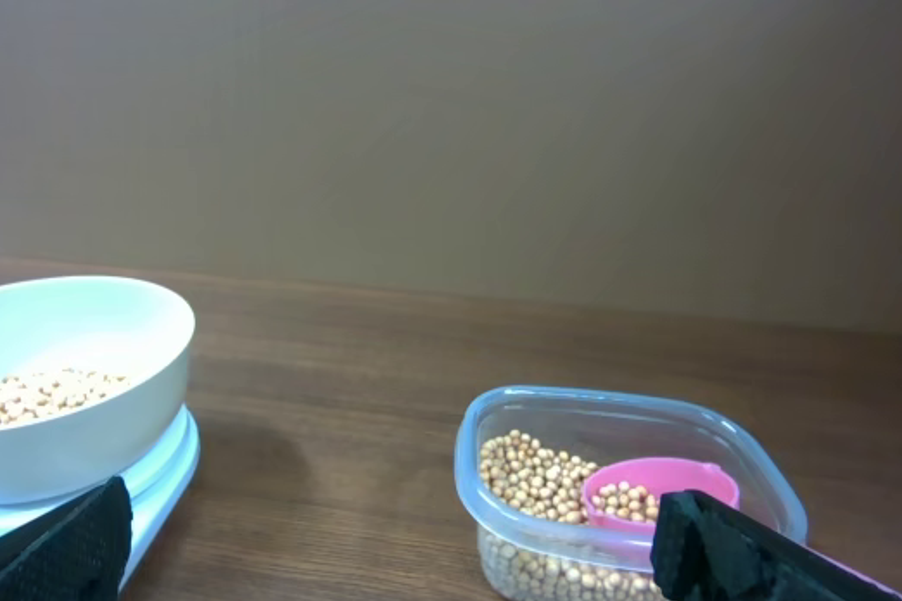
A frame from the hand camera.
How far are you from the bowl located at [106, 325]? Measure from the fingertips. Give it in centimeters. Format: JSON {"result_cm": 34.8}
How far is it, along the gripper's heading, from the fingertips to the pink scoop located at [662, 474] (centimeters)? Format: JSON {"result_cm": 17.4}
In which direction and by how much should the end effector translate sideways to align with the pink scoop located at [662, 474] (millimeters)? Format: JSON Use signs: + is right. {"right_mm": 144}
